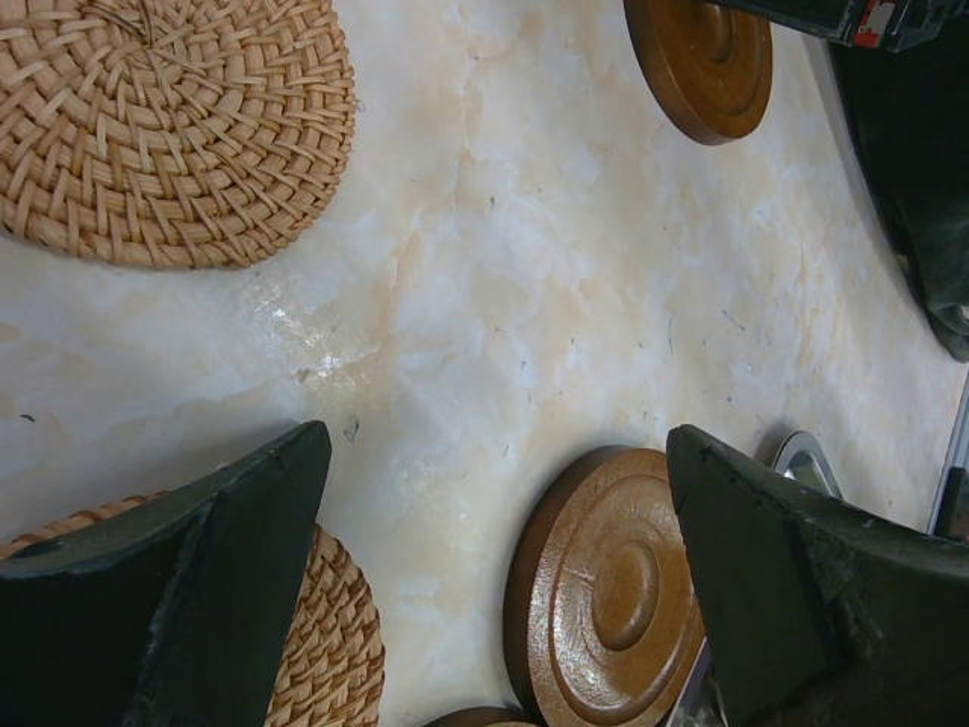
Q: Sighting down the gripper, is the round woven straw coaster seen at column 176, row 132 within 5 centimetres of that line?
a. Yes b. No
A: b
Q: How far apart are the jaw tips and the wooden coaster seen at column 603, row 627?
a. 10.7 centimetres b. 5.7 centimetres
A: a
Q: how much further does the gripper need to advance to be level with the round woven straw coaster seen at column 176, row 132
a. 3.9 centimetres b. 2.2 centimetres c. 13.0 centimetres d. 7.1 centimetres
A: a
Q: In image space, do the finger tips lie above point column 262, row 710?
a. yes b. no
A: a
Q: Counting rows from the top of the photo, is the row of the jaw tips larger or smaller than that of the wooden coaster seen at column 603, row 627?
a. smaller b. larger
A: a
